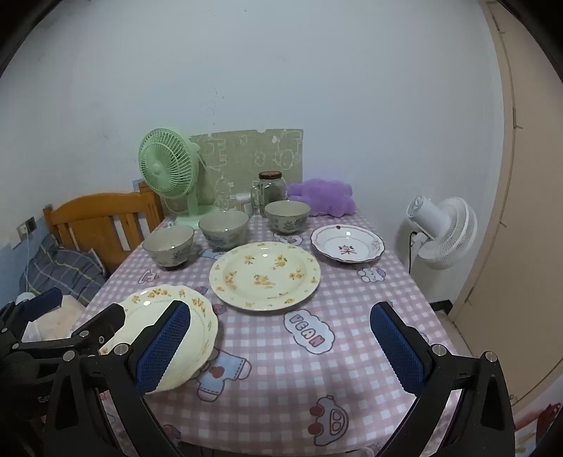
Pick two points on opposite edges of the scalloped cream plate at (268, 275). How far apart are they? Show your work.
Actual size ≈ 20.0 cm
Edges: (209, 276), (319, 276)
Size in the image = 319 − 209 = 110 px
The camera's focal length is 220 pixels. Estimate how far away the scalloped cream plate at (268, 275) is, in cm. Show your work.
Depth = focal length × actual size ÷ size in the image = 220 × 20.0 ÷ 110 = 40.0 cm
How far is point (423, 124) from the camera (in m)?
0.61
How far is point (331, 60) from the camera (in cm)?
52.4
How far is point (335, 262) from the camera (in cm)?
47.1
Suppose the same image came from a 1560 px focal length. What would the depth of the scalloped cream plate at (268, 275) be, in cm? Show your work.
Depth = focal length × actual size ÷ size in the image = 1560 × 20.0 ÷ 110 = 283.6 cm
